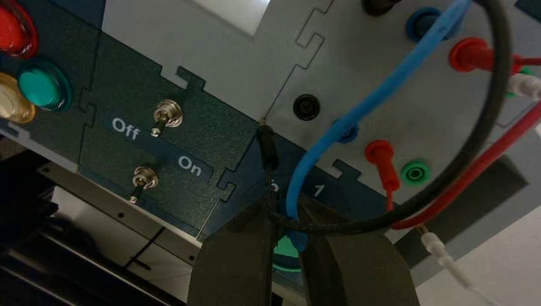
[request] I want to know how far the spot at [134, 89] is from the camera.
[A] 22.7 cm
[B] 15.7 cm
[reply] [B]
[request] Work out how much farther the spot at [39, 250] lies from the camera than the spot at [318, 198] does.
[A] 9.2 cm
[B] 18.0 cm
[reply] [B]
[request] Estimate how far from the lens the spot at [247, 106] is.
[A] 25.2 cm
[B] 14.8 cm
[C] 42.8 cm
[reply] [B]
